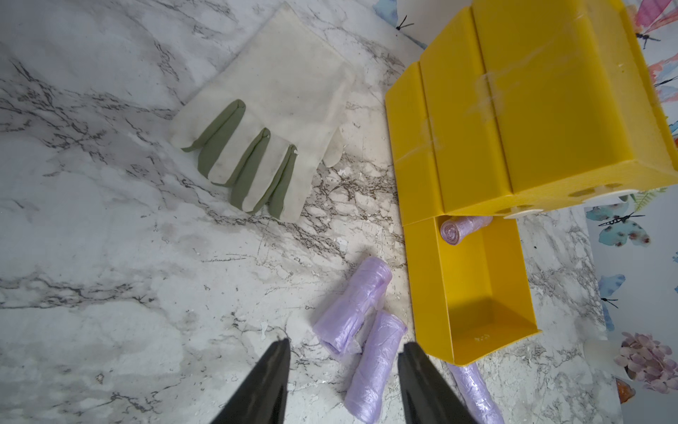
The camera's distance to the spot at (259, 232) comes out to 10 inches.
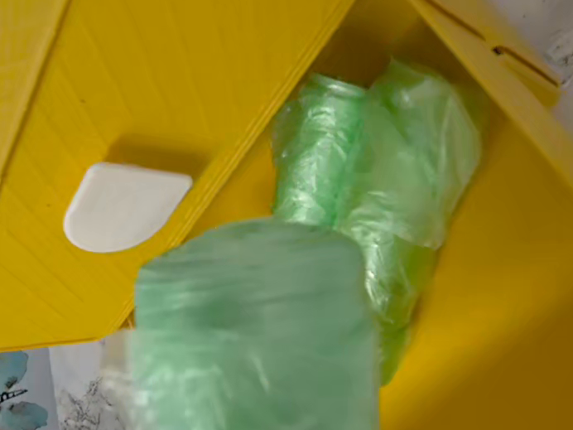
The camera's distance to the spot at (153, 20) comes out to 5 inches.
